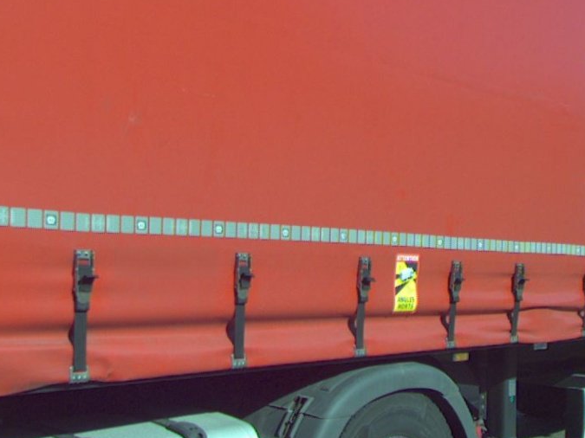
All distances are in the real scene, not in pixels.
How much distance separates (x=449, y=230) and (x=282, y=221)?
948 millimetres

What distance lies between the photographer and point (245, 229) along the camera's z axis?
2.90m

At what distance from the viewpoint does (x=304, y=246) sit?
3.66 meters

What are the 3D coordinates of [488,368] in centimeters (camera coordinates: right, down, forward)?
(111, 83, 508)

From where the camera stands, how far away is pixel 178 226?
2.67 m

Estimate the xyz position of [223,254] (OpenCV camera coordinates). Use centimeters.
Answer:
(-29, 14, 342)

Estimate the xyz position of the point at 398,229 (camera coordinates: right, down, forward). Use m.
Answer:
(0.44, 0.05, 3.79)

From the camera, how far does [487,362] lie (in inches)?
185

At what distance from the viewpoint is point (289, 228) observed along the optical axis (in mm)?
3052

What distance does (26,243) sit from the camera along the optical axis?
2.83 m

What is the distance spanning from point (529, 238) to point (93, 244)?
91.4 inches

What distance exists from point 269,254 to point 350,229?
482mm

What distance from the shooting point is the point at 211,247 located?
335cm

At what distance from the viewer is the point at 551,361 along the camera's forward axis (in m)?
5.77

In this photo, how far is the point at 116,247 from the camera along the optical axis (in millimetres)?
3063
